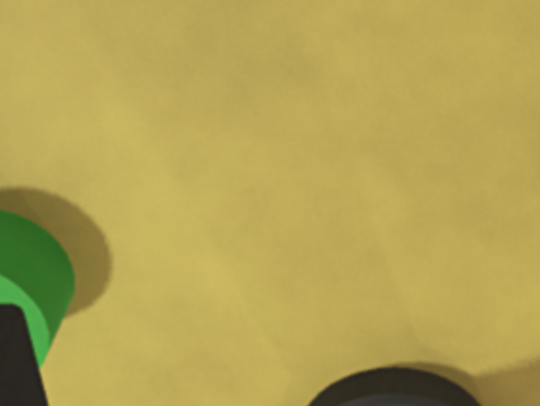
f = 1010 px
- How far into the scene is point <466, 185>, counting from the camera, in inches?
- About 15.4 inches.
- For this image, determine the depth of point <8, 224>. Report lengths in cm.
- Depth: 41.2 centimeters.
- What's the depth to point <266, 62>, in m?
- Roughly 0.372 meters from the viewpoint.
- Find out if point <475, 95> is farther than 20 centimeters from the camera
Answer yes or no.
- yes
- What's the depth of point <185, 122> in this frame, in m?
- The depth is 0.389 meters.
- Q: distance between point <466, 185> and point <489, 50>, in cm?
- Somewhere around 5.7 centimeters.
